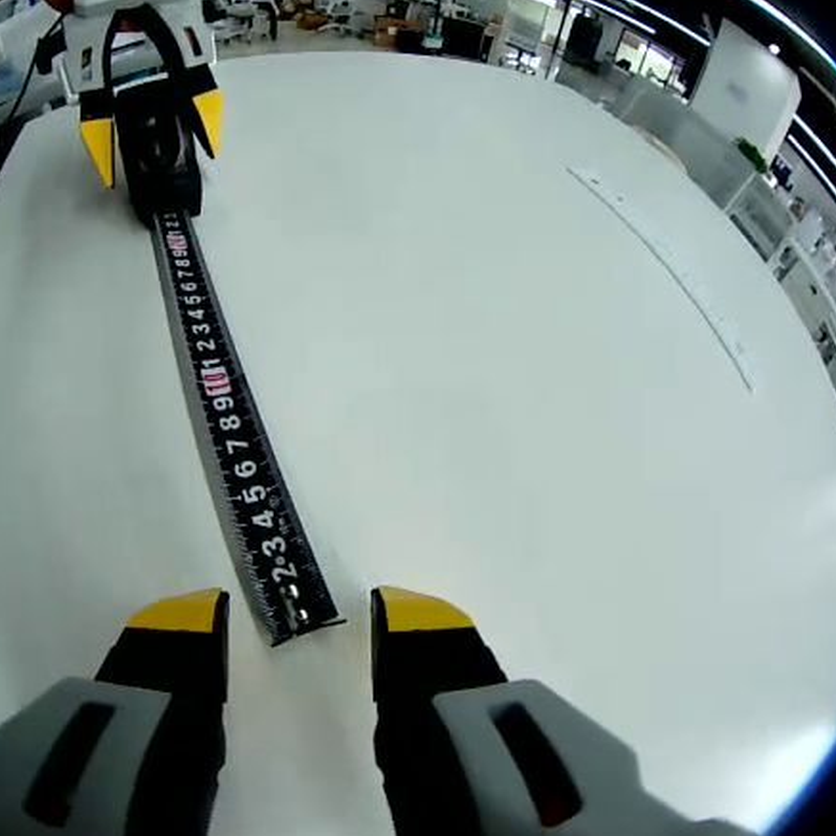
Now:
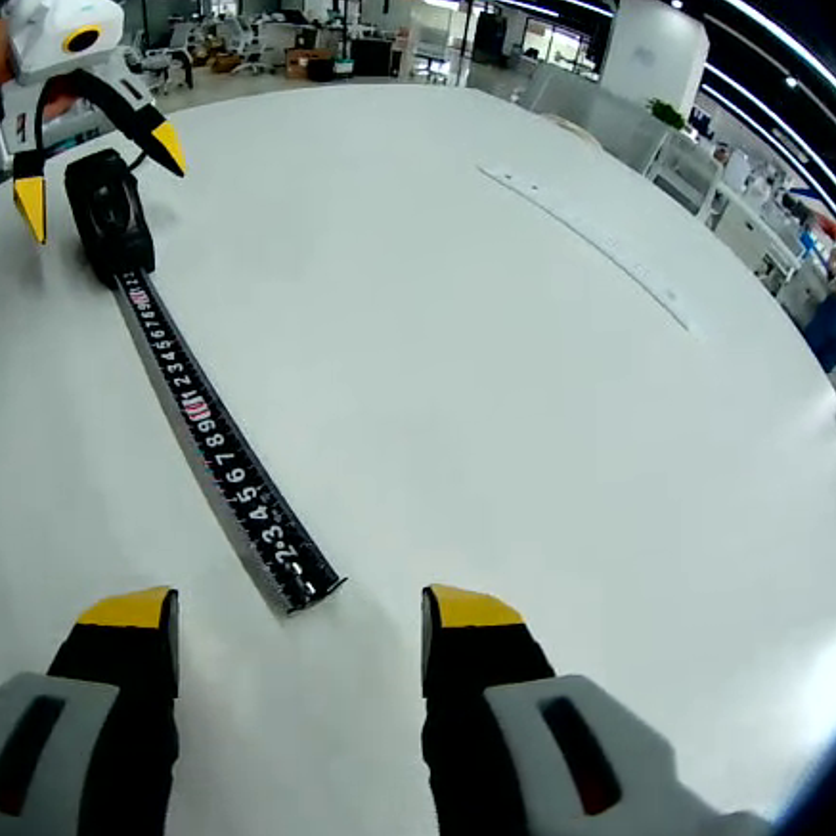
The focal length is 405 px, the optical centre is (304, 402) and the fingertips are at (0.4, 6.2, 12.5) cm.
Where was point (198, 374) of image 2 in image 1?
[224, 339]
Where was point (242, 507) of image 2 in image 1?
[245, 509]
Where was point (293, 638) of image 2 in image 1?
[279, 665]
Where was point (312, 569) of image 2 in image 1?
[310, 596]
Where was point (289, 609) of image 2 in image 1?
[276, 637]
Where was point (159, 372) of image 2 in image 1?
[182, 330]
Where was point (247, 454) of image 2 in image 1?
[263, 446]
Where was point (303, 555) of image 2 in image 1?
[303, 578]
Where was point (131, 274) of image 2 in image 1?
[172, 215]
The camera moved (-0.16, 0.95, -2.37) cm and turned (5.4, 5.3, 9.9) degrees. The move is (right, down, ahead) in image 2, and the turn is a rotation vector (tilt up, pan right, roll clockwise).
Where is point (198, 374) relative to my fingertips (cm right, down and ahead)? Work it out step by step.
In image 1: (224, 339)
Lens distortion: too large to triangulate
Estimated depth ~ 19.8 cm
Right of the camera = (x - centre x) * depth / focal length = (198 - 304) * 19.8 / 405 = -5.2 cm
Down from the camera = (y - centre y) * depth / focal length = (374 - 402) * 19.8 / 405 = -1.4 cm
Offset = (right, down, depth) - fingertips = (-5.2, -1.4, 19.8) - (0.4, 6.2, 12.5) = (-5.6, -7.6, 7.3) cm
Is that point where the fingertips would close? no
